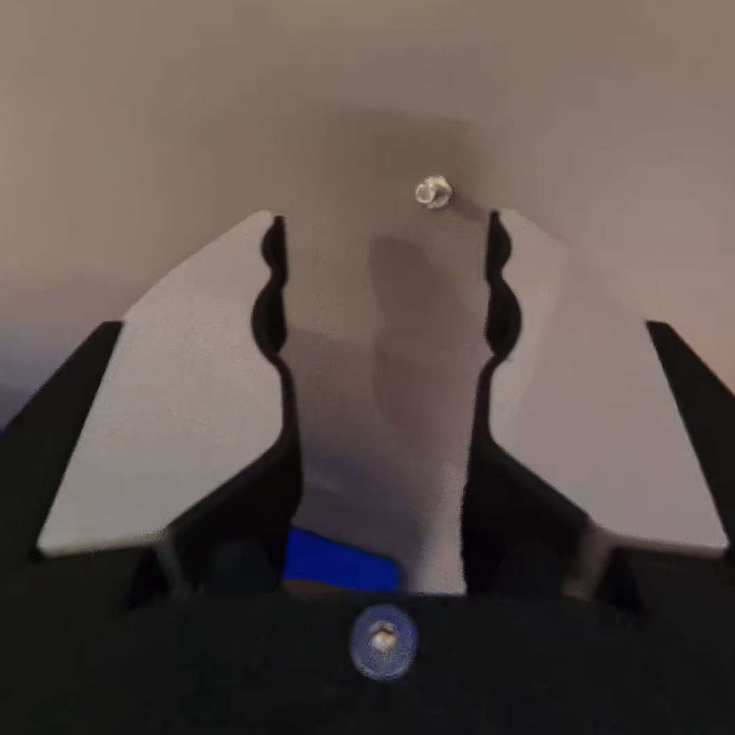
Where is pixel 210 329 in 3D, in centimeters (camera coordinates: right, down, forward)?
(-2.5, -0.7, 9.1)

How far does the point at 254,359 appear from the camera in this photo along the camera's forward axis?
0.086m

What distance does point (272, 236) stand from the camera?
11.2 cm

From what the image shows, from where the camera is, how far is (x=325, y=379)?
224 millimetres

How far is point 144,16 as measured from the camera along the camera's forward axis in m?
0.171

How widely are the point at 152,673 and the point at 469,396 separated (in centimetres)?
17.1

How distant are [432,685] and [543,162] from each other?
0.157m

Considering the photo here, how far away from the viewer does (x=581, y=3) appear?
5.63 inches

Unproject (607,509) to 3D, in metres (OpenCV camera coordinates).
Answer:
(0.028, 0.015, 0.067)

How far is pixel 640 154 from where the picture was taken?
160 mm

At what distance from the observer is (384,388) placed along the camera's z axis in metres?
0.220

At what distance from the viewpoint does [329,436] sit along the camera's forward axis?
23.7 centimetres

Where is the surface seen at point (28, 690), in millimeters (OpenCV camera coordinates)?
(-28, 26, 54)

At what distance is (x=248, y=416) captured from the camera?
7.8 centimetres
